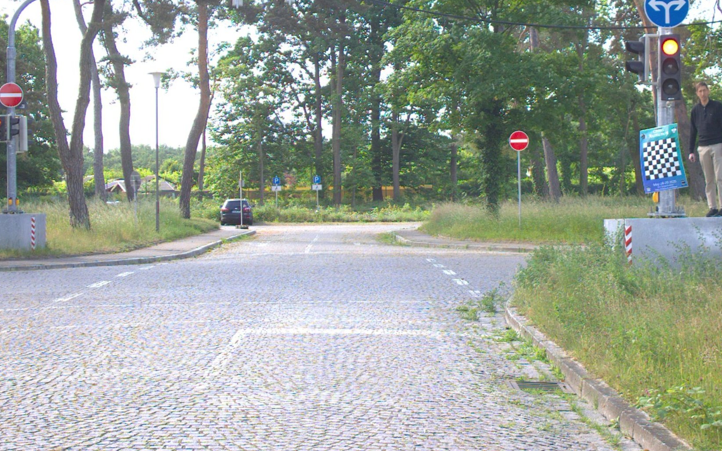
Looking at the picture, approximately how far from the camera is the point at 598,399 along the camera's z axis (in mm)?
11798

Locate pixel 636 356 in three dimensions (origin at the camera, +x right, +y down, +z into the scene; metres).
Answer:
(2.20, 1.05, 12.04)

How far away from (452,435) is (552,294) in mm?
8302

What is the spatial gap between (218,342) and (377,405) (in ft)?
15.6

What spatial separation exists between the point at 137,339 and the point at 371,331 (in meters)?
2.64

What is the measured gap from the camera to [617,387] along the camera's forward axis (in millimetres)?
11907

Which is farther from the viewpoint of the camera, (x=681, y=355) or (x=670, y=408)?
(x=681, y=355)

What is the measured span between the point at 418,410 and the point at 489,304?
1016 centimetres

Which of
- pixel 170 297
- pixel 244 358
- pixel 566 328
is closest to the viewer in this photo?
pixel 244 358

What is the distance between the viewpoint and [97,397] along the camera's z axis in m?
11.2

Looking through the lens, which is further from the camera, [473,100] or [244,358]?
[473,100]

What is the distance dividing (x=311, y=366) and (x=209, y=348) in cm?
192

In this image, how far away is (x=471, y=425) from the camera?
33.4 ft

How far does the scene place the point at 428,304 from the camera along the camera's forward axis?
2051 cm

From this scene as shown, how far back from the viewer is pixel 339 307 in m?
20.2

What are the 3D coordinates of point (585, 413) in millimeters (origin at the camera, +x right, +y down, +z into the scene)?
(1682, 1404, 11285)

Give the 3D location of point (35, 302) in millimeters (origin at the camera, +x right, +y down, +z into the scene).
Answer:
(-4737, 1117, 21850)

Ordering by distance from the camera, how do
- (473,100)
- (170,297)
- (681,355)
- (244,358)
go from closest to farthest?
(681,355)
(244,358)
(170,297)
(473,100)

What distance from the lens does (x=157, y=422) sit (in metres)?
10.1

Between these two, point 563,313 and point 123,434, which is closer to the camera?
point 123,434

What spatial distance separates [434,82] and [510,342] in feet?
116

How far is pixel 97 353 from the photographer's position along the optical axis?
48.4 feet

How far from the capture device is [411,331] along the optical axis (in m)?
16.8
